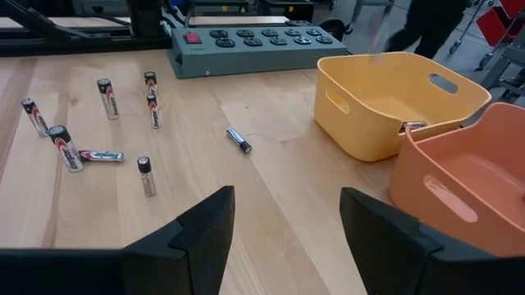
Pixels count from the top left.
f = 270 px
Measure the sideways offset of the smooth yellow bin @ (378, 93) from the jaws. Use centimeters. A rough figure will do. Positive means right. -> 18
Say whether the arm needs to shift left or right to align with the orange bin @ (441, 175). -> right
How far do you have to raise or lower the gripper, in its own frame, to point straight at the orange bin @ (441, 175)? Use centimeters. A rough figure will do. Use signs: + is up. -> -4
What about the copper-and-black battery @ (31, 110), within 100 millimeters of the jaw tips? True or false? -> false
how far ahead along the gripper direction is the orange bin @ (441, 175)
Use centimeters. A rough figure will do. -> 9
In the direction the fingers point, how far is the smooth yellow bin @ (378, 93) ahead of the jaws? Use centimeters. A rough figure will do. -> 34
